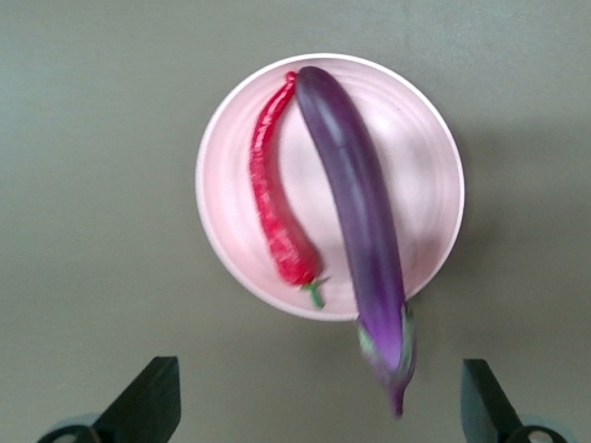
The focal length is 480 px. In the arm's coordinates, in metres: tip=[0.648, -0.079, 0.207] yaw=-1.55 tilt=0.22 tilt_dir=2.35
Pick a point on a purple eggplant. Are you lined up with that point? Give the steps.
Purple eggplant: pixel (353, 195)
Going straight down, the gripper lands at: (374, 226)
Error right in the picture ≈ -0.014 m
Error up in the picture ≈ 0.021 m
Picture right, in the arm's axes = (cos(yaw), sin(yaw)) = (cos(-1.55), sin(-1.55)) = (0.021, -1.000)
Picture up, in the arm's axes = (-sin(yaw), cos(yaw)) = (1.000, 0.021)
Move = error right × picture right + error up × picture up = -0.014 × (0.021, -1.000) + 0.021 × (1.000, 0.021) = (0.021, 0.014) m
Target = tip + move = (0.648, -0.079) + (0.021, 0.014) = (0.669, -0.065) m
Length of the move = √(0.021² + 0.014²) = 0.025 m
Lined up (within 0.02 m)? 0.025 ≥ 0.02, so no
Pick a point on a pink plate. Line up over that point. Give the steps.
Pink plate: pixel (427, 166)
Going straight down, the gripper lands at: (374, 226)
Error right in the picture ≈ 0.034 m
Error up in the picture ≈ 0.032 m
Picture right, in the arm's axes = (cos(yaw), sin(yaw)) = (cos(-1.55), sin(-1.55)) = (0.021, -1.000)
Picture up, in the arm's axes = (-sin(yaw), cos(yaw)) = (1.000, 0.021)
Move = error right × picture right + error up × picture up = 0.034 × (0.021, -1.000) + 0.032 × (1.000, 0.021) = (0.033, -0.033) m
Target = tip + move = (0.648, -0.079) + (0.033, -0.033) = (0.681, -0.112) m
Length of the move = √(0.033² + (-0.033)²) = 0.047 m
Lined up before the move (within 0.02 m)? 0.047 ≥ 0.02, so no
